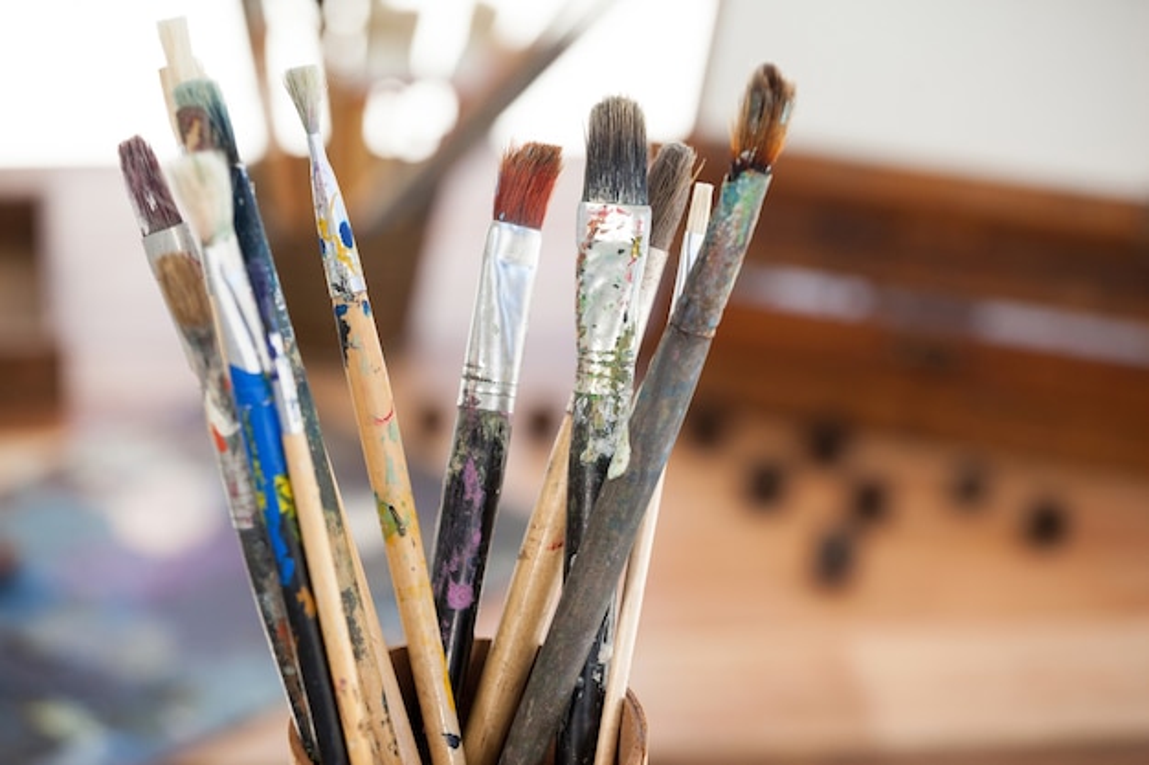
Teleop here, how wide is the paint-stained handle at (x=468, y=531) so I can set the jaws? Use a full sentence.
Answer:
A gripper closing on the paint-stained handle at (x=468, y=531) needs an opening of about 1.4 cm.
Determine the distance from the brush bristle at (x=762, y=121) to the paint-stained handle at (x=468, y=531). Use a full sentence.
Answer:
Going straight from the brush bristle at (x=762, y=121) to the paint-stained handle at (x=468, y=531) covers 13.7 cm.
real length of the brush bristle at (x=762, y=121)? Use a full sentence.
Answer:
End to end, the brush bristle at (x=762, y=121) spans about 2.5 cm.
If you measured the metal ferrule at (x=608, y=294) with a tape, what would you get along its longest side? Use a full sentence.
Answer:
The longest visible dimension of the metal ferrule at (x=608, y=294) is 4.7 cm.
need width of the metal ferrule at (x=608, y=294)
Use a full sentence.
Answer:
To fit around the metal ferrule at (x=608, y=294), the fingers should spread 1.5 cm.
